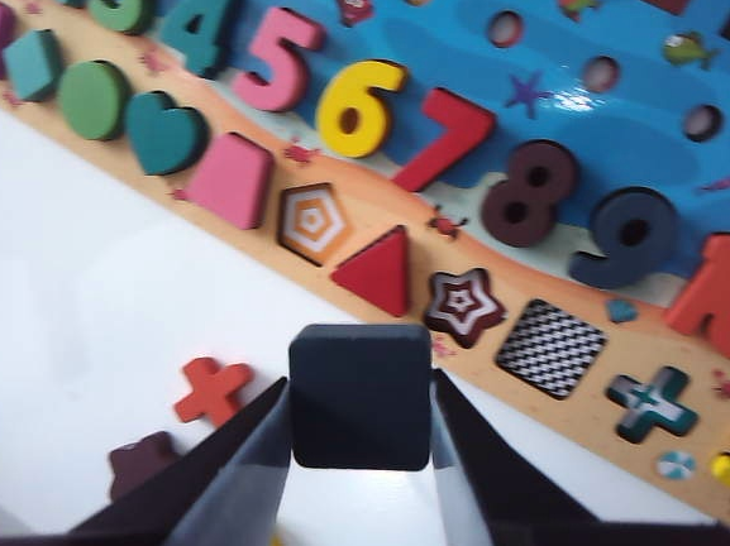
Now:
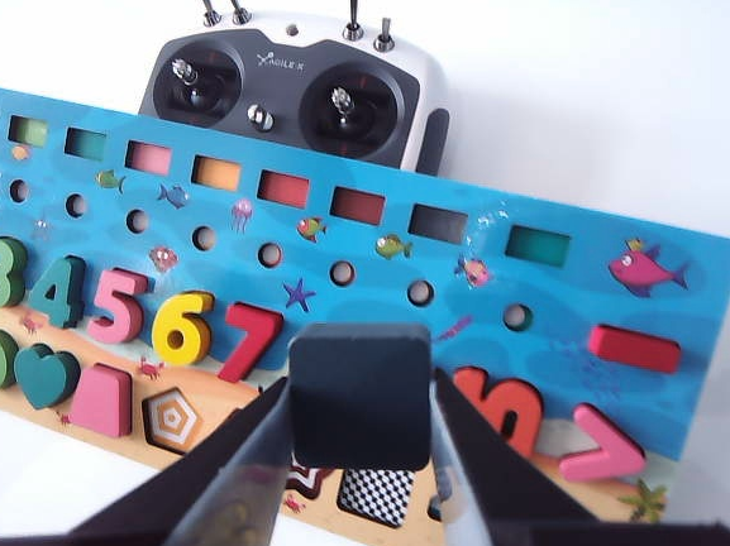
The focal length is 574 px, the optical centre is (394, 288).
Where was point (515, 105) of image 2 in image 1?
out of view
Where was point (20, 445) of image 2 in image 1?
[117, 213]
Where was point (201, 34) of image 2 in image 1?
out of view
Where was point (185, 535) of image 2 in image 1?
on the gripper
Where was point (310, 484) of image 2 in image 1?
[465, 331]
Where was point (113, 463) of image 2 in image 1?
[228, 258]
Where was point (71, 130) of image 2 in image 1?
out of view
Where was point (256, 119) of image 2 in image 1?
out of view
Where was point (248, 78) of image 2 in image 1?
out of view
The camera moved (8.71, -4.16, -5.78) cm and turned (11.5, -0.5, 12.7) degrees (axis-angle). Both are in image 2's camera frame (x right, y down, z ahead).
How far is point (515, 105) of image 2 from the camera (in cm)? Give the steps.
Same point in image 1: out of view, so can't triangulate
Depth by eye ≈ 33.6 cm
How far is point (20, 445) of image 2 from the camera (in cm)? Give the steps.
Same point in image 1: (117, 213)
Lens distortion: small
Without the rotation = (117, 213) rotated by (-11.5, 0.5, -12.7) degrees = (125, 390)
Parallax in x = 125 - 20 = 105 px
Pixels from centre = 125 - 394 = -269 px
Depth = (focal length * move right - pixels from centre * move ahead) / parallax = (574 * 8.71 - (-269) * (-5.78)) / 105 = (4999.54 - 1554.82) / 105 = 3444.72 / 105 = 32.8 cm
